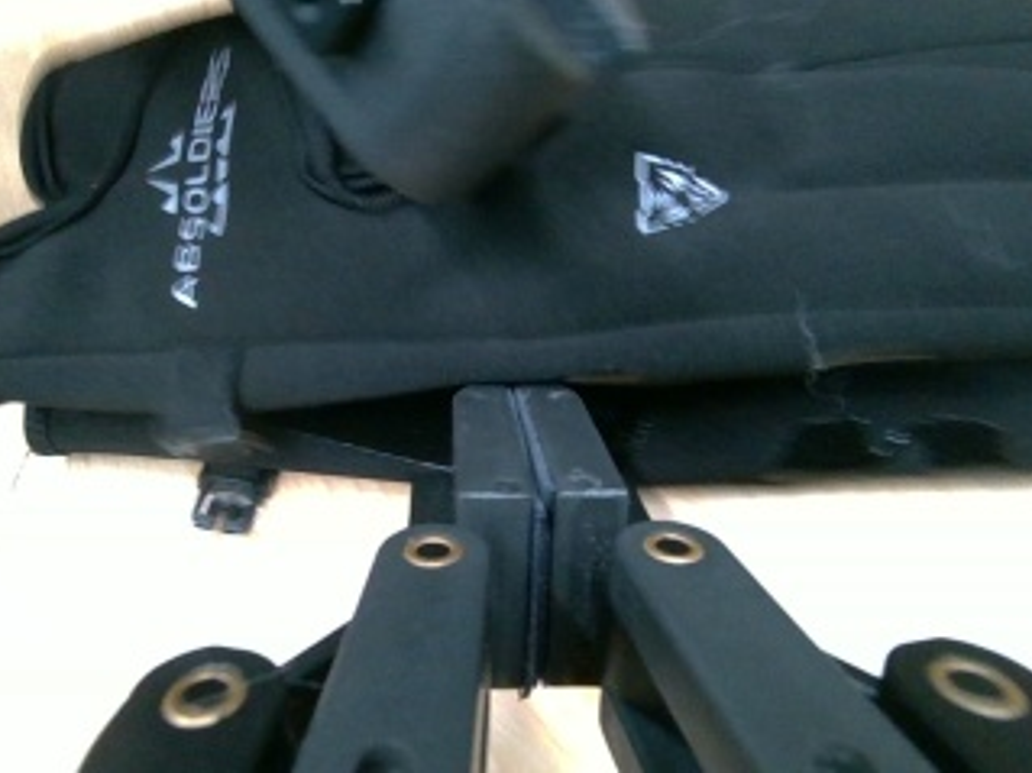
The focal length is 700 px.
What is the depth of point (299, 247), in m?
0.111
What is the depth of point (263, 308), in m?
0.109
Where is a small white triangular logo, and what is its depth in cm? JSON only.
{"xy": [677, 198], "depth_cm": 10.8}
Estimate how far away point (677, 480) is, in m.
0.108
